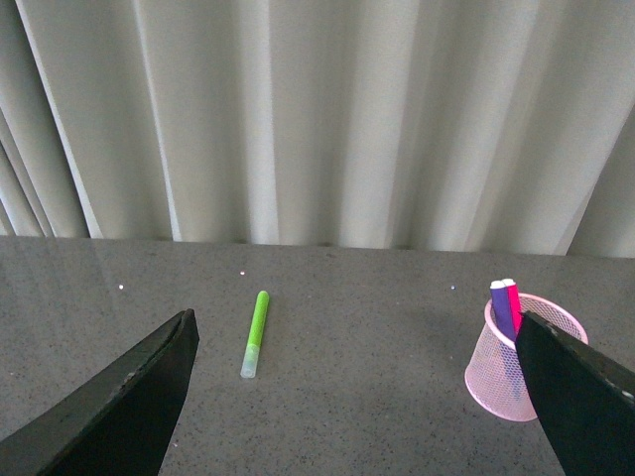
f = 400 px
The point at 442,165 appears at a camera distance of 611 mm.
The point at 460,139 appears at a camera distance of 576 mm.
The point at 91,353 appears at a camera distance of 447 mm.
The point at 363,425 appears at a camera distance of 383 mm.
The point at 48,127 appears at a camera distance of 557 mm.
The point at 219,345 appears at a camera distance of 463 mm.
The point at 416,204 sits 655 mm from the camera.
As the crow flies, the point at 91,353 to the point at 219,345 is 144 mm.
